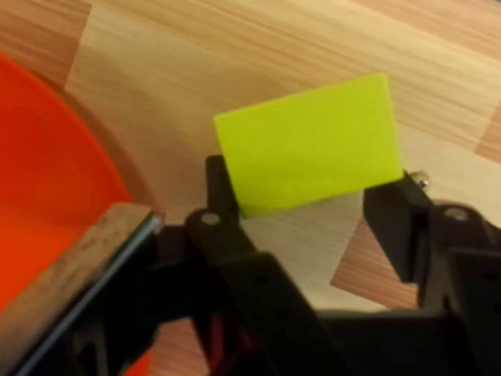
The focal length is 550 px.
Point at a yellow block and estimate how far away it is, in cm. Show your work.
Pixel: (308, 142)
Edges: (227, 167), (394, 125)
Size in pixels = √((394 - 227)² + (167 - 125)²) = 172 px
Real size ≈ 4.5 cm
Distance = focal length × real size / size in pixels = 550 × 4.5 / 172 = 14.4 cm
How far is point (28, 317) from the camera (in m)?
0.09
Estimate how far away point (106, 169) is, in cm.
18.2
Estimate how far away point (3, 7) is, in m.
0.18
